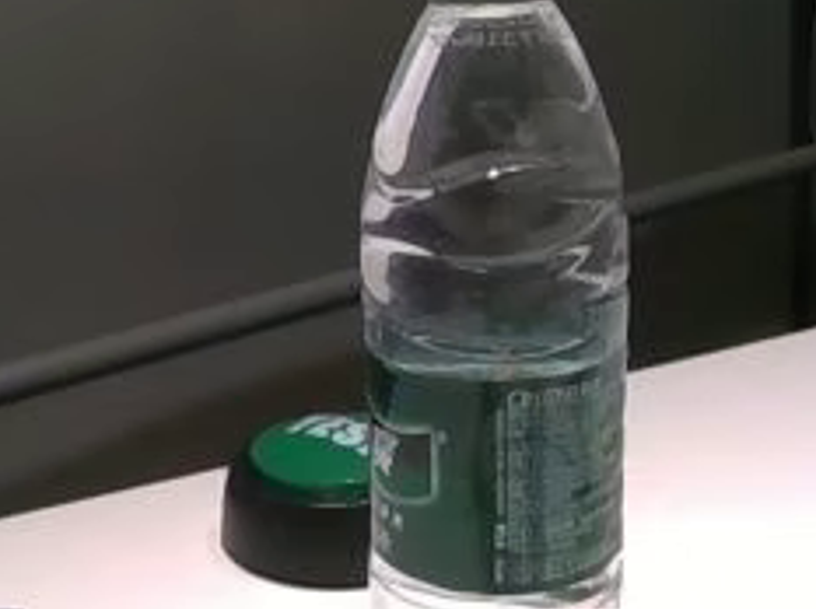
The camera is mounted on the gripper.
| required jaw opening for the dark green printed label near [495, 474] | 2.2 inches |
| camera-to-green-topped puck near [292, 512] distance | 18.1 inches |
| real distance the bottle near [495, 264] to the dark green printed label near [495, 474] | 1.9 inches |
